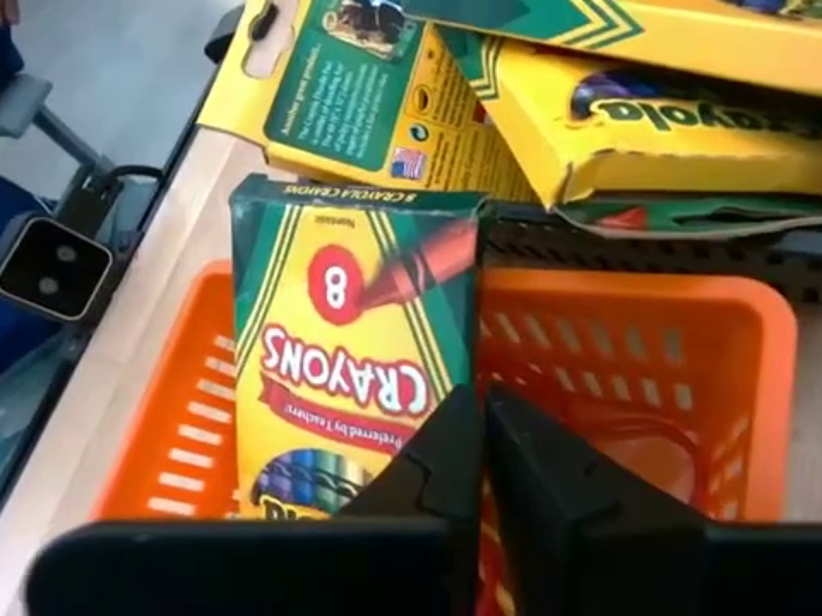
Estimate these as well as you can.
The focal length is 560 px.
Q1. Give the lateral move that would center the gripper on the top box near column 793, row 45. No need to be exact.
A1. 5 cm right, roughly.

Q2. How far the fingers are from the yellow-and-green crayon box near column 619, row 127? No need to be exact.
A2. 6 cm in a straight line.

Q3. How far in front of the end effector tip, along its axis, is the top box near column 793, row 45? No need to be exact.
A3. Something like 1 cm.

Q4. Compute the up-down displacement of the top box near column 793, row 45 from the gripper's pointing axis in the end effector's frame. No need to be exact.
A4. Go 7 cm up.

